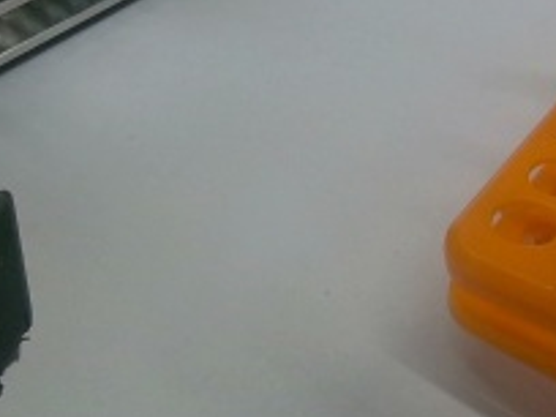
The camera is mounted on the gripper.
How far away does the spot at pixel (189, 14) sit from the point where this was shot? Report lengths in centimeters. The camera is 42.4 cm from the spot at pixel (189, 14).
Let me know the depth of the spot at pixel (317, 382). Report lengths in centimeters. It's about 19.6 cm away.
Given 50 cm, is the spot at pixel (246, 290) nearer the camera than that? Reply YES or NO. YES
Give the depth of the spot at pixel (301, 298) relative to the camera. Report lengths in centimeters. It's roughly 22.3 cm from the lens.
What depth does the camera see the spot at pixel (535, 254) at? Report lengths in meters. 0.158 m.
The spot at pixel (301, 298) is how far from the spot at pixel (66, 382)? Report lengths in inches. Estimated: 3.6 in.
